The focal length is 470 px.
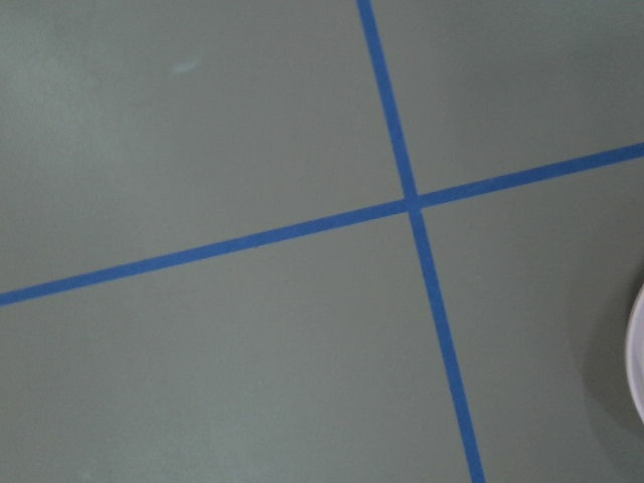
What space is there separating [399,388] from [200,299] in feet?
0.555

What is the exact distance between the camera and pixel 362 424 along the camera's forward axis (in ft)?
1.182

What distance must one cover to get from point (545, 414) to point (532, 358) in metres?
0.043

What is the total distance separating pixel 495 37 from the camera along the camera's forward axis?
338 millimetres

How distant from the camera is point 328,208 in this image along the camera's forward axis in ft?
1.165

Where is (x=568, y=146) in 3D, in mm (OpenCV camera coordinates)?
(178, -70, 337)

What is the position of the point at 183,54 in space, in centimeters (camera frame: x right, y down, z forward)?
(-10.7, -14.5, 36.0)

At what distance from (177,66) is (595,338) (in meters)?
0.374

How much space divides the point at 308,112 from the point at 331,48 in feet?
0.163

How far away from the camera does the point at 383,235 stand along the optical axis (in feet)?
1.155

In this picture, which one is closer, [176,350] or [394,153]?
[394,153]

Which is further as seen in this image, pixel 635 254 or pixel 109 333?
pixel 109 333

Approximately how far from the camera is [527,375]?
0.347 metres

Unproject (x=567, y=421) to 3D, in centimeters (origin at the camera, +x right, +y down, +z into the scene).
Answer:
(18.2, 13.2, 34.6)

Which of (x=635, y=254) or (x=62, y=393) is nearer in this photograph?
(x=635, y=254)

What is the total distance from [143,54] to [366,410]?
32.5cm

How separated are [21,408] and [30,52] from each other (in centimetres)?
29.0

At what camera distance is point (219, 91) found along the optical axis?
1.176 feet

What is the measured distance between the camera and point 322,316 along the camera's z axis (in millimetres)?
359

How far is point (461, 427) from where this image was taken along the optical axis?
35.3 centimetres

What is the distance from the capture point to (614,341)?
0.340m
